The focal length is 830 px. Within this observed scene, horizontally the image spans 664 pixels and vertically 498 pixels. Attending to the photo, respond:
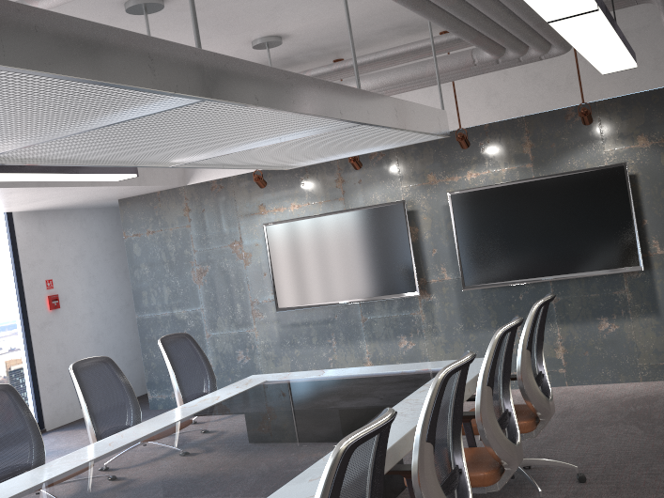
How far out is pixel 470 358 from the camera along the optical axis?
10.8 ft

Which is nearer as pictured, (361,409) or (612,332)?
(361,409)

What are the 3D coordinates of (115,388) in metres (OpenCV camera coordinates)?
(-1.41, 0.91, 5.39)

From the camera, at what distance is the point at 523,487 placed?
17.2ft

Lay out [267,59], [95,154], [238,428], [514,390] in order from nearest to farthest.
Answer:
[95,154], [238,428], [267,59], [514,390]

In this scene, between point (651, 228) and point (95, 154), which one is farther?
point (651, 228)

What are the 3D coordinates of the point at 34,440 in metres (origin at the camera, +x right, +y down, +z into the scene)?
(-1.72, 1.10, 4.74)

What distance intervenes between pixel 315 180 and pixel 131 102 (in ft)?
18.7

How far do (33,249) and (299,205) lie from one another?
3.29 metres

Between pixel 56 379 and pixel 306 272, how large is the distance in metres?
3.39

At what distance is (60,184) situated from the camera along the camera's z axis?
7.53 m

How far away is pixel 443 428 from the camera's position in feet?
11.6

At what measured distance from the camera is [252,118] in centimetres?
393

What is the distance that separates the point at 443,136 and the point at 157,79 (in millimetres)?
3509

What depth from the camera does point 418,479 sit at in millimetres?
3173

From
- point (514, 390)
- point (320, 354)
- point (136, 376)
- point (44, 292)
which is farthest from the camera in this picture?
point (136, 376)

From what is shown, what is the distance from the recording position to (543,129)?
7.78 m

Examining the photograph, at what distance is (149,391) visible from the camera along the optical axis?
32.3ft

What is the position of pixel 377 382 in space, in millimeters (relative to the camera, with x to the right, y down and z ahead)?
(283, 846, 5309)

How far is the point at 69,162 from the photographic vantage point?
435cm

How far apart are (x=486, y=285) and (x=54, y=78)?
5.99 m

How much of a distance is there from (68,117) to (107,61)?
25.1 inches

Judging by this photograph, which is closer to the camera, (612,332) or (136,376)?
(612,332)
